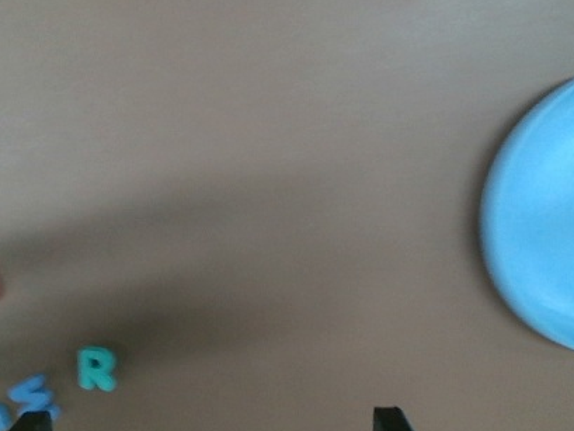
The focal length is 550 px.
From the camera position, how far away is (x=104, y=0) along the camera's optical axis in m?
0.365

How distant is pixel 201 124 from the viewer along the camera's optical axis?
37.9 cm

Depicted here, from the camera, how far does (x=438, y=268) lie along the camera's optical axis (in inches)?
15.38

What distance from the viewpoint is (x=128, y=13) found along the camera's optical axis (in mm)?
366

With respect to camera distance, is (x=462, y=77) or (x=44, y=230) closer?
(x=462, y=77)

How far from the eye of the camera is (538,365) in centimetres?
40.1

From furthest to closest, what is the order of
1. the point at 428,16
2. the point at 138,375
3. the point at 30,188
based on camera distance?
the point at 138,375
the point at 30,188
the point at 428,16

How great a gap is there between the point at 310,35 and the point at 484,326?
0.238 meters

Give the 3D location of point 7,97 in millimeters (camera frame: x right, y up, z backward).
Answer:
(-203, 86, -381)

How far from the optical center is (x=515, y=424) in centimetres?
41.0

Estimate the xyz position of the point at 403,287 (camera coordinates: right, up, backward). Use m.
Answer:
(0.083, -0.051, -0.395)

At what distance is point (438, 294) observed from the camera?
1.294ft

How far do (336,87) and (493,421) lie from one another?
0.888 feet

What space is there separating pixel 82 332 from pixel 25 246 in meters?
0.079

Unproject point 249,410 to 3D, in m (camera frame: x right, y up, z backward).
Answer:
(-0.030, -0.152, -0.420)

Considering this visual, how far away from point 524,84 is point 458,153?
0.195ft

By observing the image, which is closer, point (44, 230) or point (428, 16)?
point (428, 16)

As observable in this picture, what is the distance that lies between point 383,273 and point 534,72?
0.165m

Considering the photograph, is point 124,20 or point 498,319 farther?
point 498,319

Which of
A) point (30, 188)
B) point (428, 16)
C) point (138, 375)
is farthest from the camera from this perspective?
point (138, 375)

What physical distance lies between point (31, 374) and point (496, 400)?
14.19 inches

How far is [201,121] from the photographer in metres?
0.378

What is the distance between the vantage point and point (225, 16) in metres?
0.364
